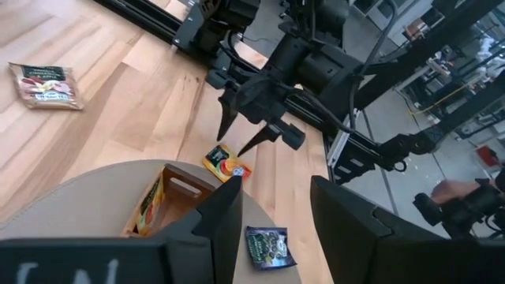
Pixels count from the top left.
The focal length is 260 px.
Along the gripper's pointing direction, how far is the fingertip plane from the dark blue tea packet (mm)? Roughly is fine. 214
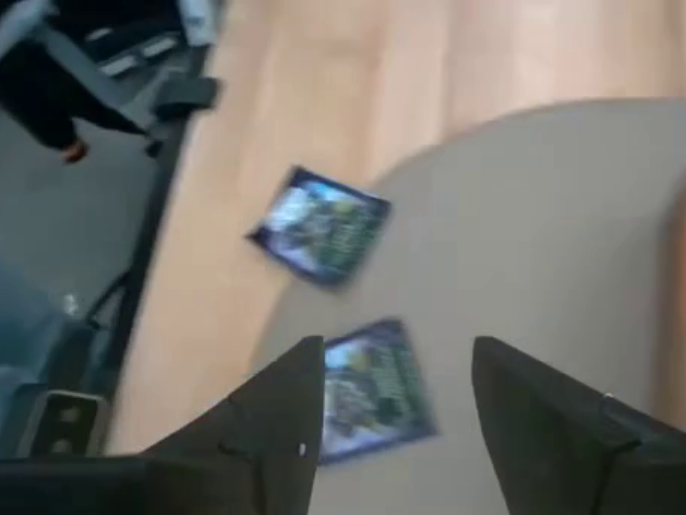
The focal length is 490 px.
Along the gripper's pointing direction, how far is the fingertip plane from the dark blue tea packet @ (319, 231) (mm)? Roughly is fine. 194
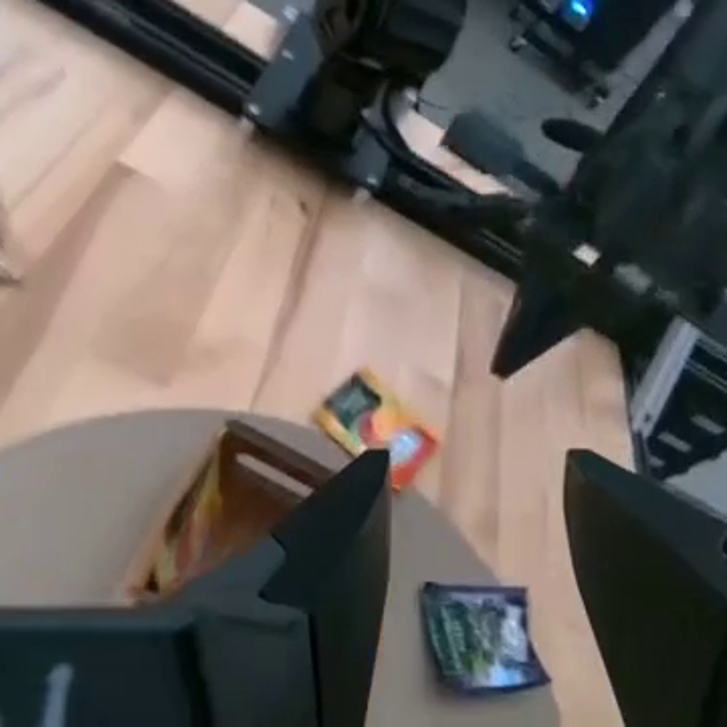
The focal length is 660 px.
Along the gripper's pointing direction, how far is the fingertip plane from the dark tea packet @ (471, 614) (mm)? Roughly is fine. 214
